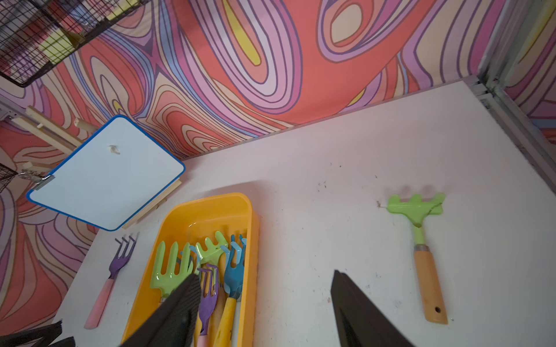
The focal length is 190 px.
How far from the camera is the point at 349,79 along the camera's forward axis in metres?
0.46

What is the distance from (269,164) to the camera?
1.723 feet

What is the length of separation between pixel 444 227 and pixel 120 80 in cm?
77.6

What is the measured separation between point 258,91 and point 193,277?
0.48 m

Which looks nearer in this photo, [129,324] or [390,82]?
[129,324]

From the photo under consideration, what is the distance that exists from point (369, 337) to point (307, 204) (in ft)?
1.18

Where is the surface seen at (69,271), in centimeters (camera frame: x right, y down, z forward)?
(-68.1, 31.3, 66.2)

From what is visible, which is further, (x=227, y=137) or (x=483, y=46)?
(x=227, y=137)

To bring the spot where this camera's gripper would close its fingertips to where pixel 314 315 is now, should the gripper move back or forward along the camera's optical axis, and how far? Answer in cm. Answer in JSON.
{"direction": "forward", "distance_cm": 21.7}

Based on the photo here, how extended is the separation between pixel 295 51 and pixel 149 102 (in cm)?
43.4

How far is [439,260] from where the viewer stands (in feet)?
0.94

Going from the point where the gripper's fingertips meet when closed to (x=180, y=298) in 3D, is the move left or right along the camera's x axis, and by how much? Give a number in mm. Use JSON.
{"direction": "left", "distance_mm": 35}

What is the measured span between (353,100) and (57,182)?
0.76m

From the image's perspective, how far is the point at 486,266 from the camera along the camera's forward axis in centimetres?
26.3

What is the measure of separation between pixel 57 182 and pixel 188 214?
0.32 m

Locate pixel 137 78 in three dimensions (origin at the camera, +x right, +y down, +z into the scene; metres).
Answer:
(-0.348, -0.234, 0.516)

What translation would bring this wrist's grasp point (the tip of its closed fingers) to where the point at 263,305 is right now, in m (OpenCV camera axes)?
(-0.010, 0.171, 0.256)

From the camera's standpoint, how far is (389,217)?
34.1 centimetres

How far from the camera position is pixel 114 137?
1.543 ft

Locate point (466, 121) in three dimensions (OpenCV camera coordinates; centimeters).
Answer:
(38.1, -9.4, 37.5)

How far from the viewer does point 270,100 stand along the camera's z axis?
1.716ft

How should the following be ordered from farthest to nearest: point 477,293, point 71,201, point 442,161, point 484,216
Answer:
point 71,201 → point 442,161 → point 484,216 → point 477,293

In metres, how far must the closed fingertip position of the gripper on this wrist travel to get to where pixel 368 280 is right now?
0.28

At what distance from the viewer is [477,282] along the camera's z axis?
26.0 centimetres

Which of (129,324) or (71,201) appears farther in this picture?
(71,201)

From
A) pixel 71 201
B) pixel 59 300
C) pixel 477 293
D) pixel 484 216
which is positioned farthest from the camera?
pixel 59 300

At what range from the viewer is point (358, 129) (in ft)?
1.53
